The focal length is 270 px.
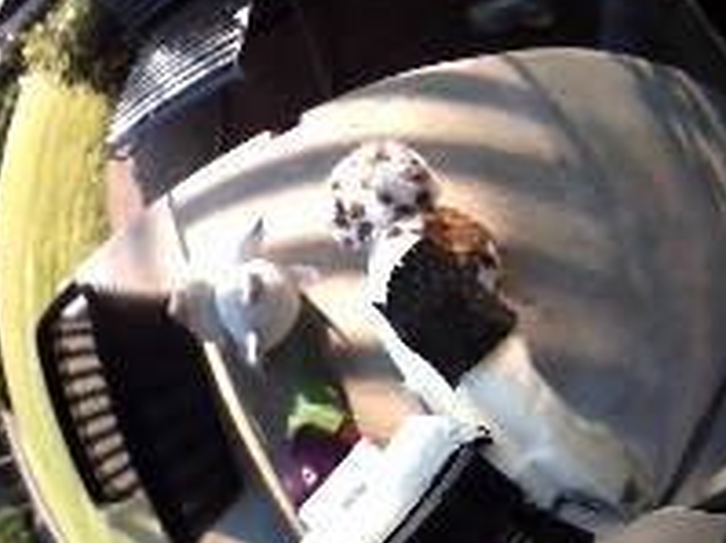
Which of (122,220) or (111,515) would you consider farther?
(122,220)

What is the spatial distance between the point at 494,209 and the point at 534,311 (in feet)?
0.30

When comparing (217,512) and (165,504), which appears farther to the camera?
(217,512)

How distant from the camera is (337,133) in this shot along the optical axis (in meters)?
0.27

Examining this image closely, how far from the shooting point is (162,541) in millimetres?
182

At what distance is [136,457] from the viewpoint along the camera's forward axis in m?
0.16

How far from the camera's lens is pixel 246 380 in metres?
0.28

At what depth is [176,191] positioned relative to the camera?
1.091ft

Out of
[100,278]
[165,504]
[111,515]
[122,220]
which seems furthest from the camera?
[122,220]

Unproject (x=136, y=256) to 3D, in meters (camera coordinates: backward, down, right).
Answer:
(-0.354, -0.038, -0.358)

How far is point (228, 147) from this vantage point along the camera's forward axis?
2.994 ft

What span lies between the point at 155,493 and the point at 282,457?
15.3 centimetres

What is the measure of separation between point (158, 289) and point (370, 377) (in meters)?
0.33

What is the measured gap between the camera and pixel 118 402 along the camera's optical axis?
0.17 meters

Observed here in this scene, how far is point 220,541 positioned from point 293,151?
6.145ft

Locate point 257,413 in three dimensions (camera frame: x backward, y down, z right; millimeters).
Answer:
(-279, 166, -120)

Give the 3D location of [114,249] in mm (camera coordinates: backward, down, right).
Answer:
(-377, -60, -441)

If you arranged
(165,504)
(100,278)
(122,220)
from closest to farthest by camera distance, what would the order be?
(165,504) < (100,278) < (122,220)

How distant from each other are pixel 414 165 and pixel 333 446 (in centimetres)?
21.7

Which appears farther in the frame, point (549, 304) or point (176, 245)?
point (176, 245)

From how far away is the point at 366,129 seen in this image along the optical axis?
0.872 ft

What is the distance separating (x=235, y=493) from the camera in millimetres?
260

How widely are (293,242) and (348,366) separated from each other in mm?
136
